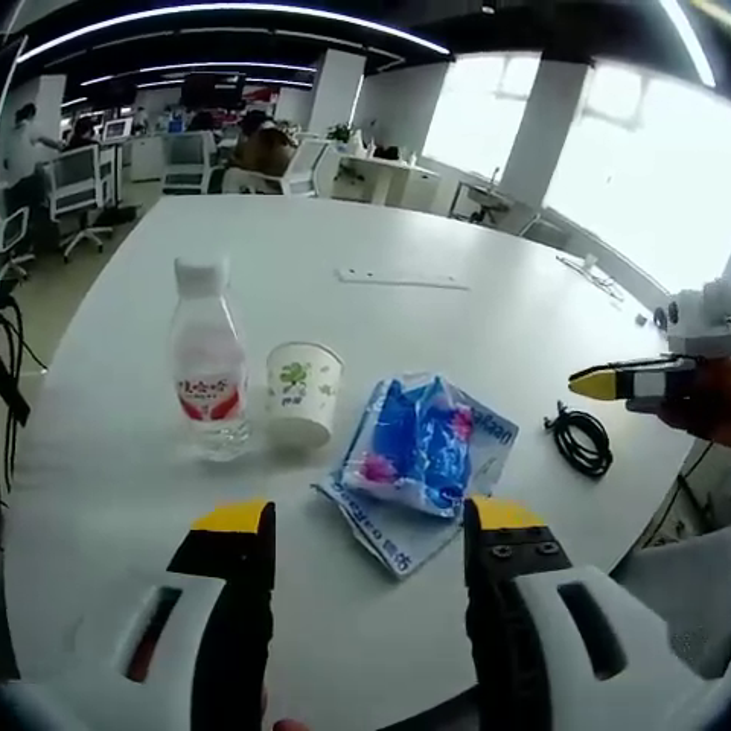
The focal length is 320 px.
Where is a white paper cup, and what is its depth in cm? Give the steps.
Pixel: (302, 369)
Opposite edges: (304, 343), (304, 448)
Apparent size = 448 - 343 = 105 px
Actual size ≈ 9.3 cm
Depth = focal length * actual size / apparent size = 320 * 9.3 / 105 = 28.3 cm
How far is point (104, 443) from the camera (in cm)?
21.3
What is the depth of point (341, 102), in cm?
431.0
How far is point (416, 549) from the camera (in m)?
0.22
